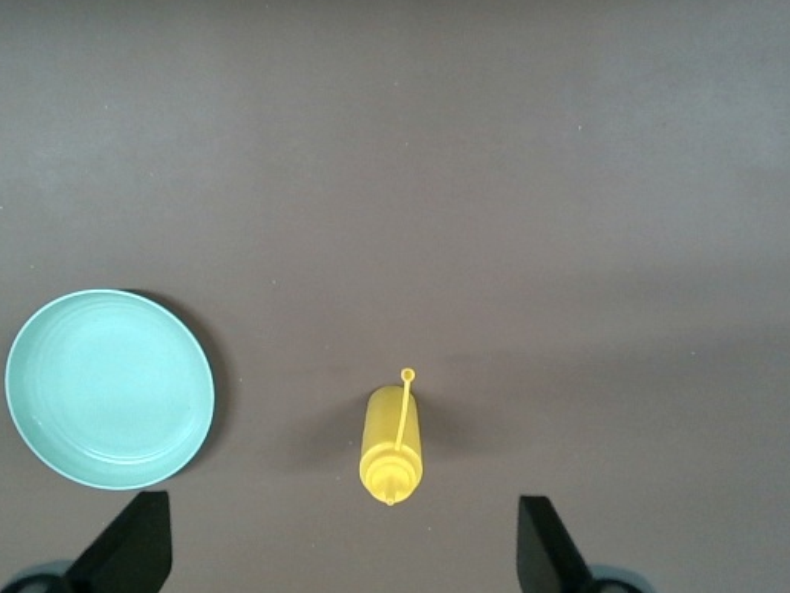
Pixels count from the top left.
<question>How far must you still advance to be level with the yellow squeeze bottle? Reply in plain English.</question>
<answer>About 27.4 cm, forward only.</answer>
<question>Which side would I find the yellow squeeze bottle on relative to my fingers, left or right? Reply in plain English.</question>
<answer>Looks like right.</answer>
